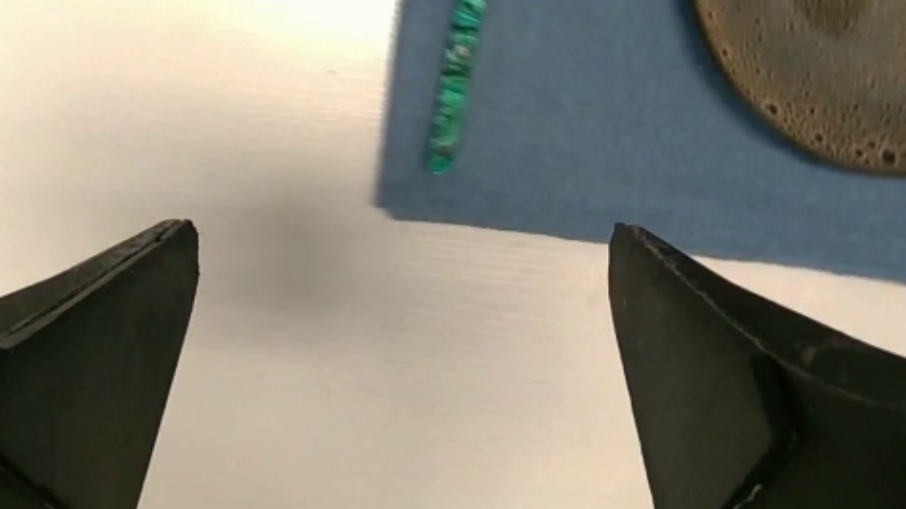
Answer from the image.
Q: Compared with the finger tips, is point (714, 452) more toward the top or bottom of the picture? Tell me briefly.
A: Point (714, 452) is closer to the bottom edge than the finger tips.
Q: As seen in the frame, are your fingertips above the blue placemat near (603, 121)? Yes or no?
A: No.
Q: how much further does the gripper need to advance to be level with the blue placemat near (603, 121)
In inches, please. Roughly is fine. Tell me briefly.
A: About 6 inches along the axis.
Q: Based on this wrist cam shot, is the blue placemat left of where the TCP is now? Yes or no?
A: no
